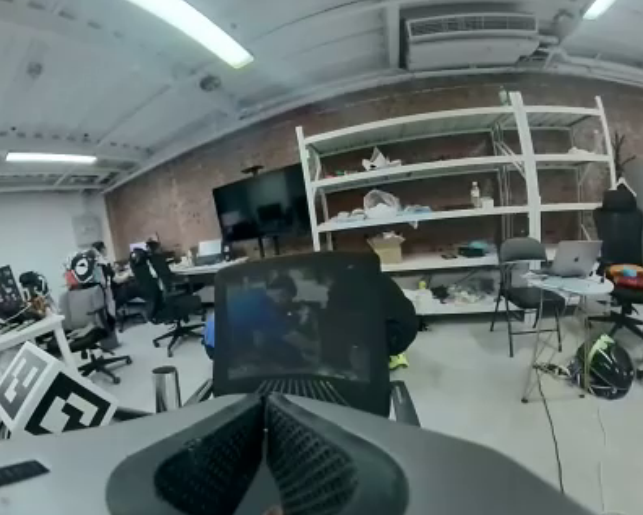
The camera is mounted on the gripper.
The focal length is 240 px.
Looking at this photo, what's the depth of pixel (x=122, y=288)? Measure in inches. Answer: Its depth is about 117.1 inches.
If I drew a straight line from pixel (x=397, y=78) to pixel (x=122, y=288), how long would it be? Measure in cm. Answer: approx 477.6 centimetres
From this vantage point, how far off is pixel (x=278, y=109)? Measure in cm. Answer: About 305.4 centimetres from the camera.
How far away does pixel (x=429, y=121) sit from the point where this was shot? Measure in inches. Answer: The camera is 86.8 inches from pixel (x=429, y=121).
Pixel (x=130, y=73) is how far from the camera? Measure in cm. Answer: Maybe 179.3 centimetres.
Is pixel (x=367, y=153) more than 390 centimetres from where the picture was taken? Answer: No
